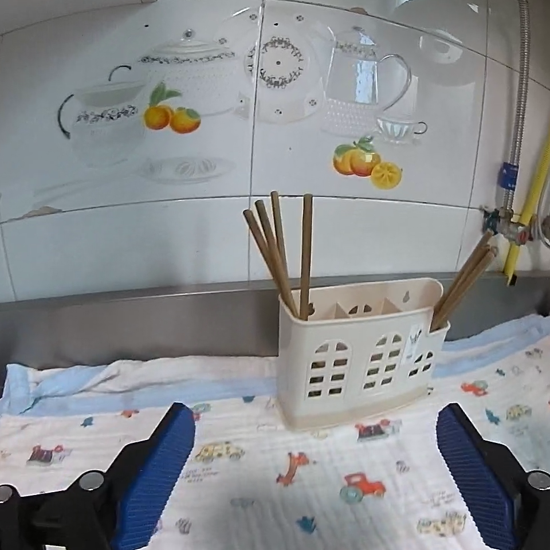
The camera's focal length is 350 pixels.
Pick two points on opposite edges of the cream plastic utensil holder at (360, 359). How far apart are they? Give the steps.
True size ≈ 15.2 cm
Edges: (354, 284), (369, 416)
Size in the image = √((369 − 354)² + (416 − 284)²) = 133 px
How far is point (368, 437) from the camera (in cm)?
37.1
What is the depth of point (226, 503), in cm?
28.2
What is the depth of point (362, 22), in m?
0.323
